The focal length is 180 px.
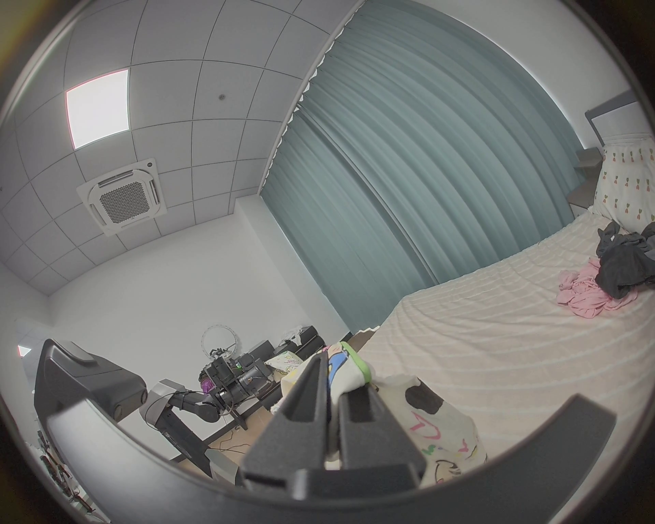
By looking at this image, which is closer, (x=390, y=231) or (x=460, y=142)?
(x=460, y=142)

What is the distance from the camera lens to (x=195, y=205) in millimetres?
2175

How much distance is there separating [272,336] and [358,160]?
2.539 m

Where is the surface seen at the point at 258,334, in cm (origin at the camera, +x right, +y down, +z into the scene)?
(-99.9, 105.0, 237.7)

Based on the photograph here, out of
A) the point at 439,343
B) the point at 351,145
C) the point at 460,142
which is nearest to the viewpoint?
the point at 439,343

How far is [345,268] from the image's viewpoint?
7.393ft

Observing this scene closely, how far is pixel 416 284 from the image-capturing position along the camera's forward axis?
1651 mm

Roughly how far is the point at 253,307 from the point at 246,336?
443mm

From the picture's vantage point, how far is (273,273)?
277.7cm

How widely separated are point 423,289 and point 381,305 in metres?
0.702

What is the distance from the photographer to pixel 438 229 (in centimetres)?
132.6

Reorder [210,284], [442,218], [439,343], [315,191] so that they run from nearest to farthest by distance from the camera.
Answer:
[439,343] → [442,218] → [315,191] → [210,284]

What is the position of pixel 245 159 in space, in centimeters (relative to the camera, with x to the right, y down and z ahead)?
(-112.8, -142.3, 210.7)

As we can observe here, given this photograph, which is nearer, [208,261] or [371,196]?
[371,196]

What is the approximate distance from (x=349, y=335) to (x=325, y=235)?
1637 mm

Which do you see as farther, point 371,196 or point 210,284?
point 210,284

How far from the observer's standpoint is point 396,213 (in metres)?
1.533

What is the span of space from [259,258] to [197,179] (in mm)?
1513

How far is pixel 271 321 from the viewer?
2536 millimetres

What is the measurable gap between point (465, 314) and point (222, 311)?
8.927ft

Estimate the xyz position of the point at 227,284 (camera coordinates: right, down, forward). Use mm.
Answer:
(-1511, 329, 2441)

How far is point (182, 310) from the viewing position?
1.983 m

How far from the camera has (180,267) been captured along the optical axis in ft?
7.131
